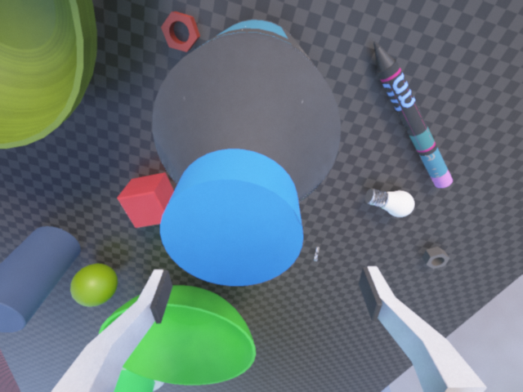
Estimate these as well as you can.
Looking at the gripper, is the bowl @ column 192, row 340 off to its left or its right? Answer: Left
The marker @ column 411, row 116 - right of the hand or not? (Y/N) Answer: Y
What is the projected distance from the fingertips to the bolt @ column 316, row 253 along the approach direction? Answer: 11.4 cm
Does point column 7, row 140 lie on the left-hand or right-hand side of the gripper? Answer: Left
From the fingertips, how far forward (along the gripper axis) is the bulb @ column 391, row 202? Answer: 9.8 cm
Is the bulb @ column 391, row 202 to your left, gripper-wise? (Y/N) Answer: N
